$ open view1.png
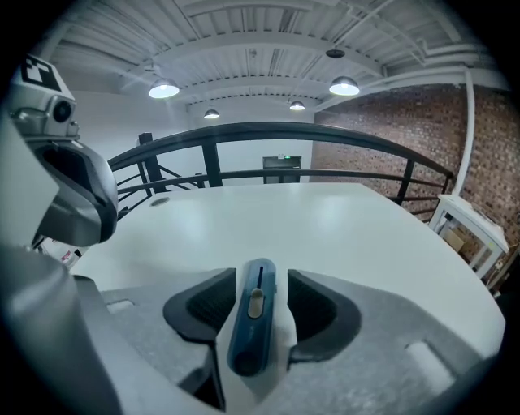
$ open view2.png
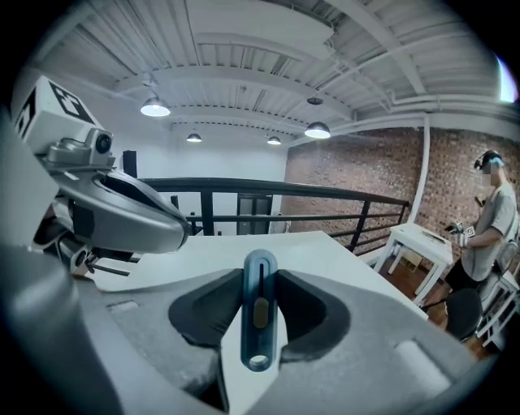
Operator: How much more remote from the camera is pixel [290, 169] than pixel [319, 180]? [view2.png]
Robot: roughly 177.6 cm
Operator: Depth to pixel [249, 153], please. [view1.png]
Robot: roughly 484.0 cm
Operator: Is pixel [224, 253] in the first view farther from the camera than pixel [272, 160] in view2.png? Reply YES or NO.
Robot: NO
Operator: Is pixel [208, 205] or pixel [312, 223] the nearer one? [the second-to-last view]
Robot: pixel [312, 223]
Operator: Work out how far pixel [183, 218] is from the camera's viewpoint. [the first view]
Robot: roughly 22.7 cm
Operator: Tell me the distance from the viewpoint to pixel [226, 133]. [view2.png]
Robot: roughly 444.4 cm
